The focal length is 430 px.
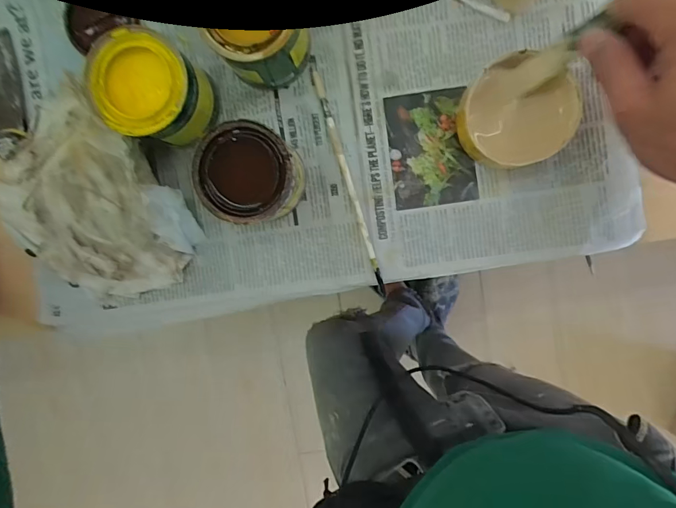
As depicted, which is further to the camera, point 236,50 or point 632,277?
point 632,277

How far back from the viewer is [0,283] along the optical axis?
39.9 centimetres

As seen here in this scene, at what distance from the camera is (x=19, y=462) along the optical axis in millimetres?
855

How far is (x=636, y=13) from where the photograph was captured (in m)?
0.253

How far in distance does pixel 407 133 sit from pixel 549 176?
12.6 cm

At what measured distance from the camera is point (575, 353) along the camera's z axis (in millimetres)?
1178

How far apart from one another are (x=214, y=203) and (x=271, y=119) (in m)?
0.104

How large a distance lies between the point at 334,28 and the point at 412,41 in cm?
6.5

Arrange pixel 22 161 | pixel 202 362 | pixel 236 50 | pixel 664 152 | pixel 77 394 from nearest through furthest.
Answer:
pixel 664 152, pixel 236 50, pixel 22 161, pixel 77 394, pixel 202 362

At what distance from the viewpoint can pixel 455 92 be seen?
36.3 centimetres

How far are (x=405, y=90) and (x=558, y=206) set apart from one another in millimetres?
162

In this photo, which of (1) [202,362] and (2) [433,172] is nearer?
(2) [433,172]

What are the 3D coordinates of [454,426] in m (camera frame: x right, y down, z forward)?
(0.130, 0.193, 0.486)

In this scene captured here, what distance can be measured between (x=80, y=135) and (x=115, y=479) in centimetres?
97.6

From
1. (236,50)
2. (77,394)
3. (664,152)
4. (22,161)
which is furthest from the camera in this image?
(77,394)

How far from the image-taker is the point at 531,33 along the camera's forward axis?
0.356m

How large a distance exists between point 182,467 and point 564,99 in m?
1.201

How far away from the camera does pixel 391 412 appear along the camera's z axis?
1.750 ft

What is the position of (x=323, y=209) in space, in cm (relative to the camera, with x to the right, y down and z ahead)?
(-1.3, -3.9, 37.9)

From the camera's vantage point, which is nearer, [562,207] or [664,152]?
[664,152]

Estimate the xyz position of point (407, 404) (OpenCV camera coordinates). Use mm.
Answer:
(84, 183, 529)

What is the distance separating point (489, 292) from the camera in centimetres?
121.6

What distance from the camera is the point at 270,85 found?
1.177ft
